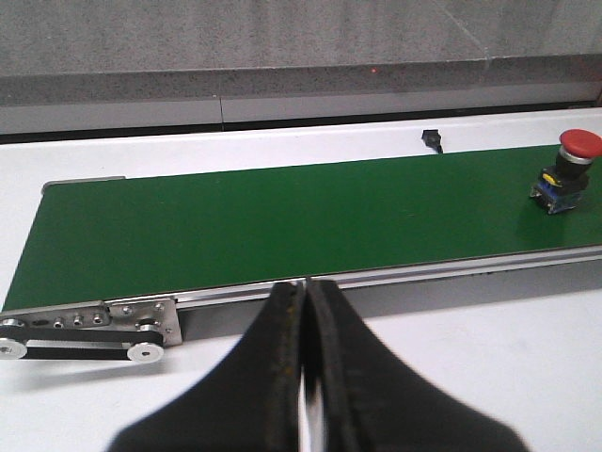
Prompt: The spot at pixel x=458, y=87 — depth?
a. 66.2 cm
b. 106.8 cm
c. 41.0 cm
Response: a. 66.2 cm

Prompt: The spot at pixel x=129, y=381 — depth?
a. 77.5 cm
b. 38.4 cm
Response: b. 38.4 cm

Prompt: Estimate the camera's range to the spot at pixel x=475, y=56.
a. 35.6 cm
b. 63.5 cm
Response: b. 63.5 cm

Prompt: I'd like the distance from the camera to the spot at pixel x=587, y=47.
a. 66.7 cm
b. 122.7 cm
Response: a. 66.7 cm

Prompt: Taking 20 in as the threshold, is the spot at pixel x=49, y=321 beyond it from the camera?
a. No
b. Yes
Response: a. No

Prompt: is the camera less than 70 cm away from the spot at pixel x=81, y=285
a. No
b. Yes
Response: b. Yes

